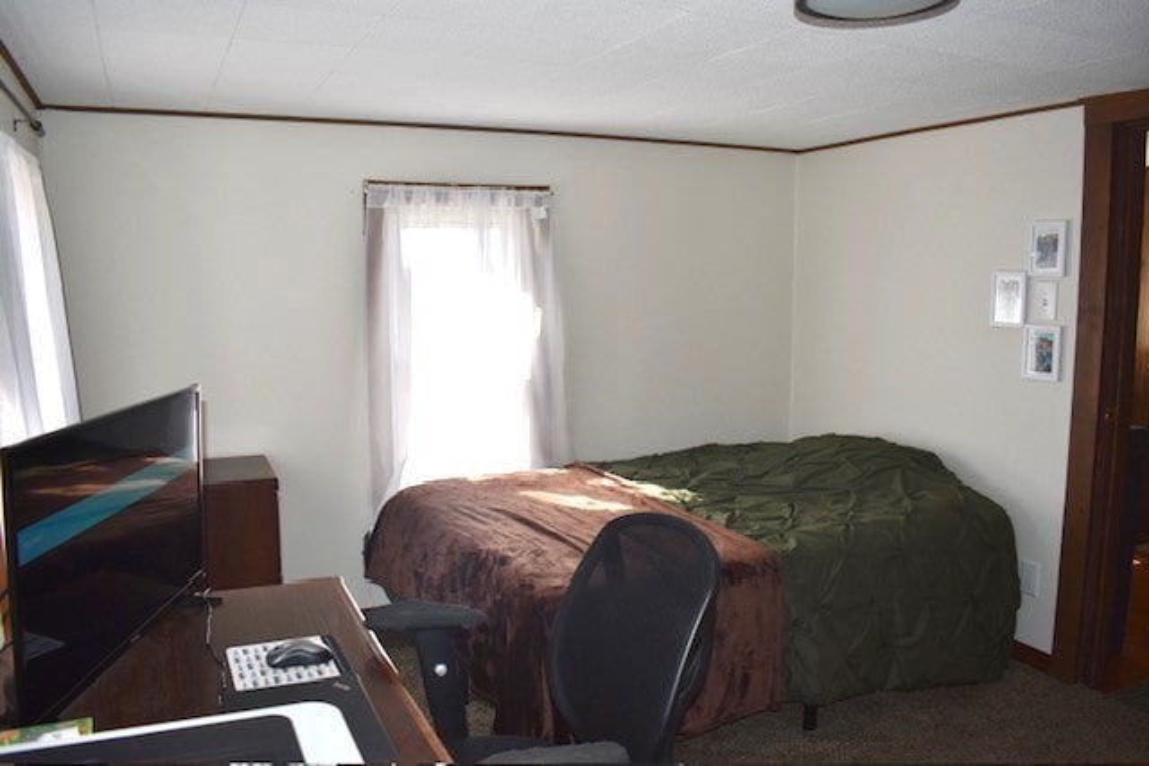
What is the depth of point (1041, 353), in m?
3.752
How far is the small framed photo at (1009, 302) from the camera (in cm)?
389.5
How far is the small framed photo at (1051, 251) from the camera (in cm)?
372.5
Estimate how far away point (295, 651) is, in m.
1.862
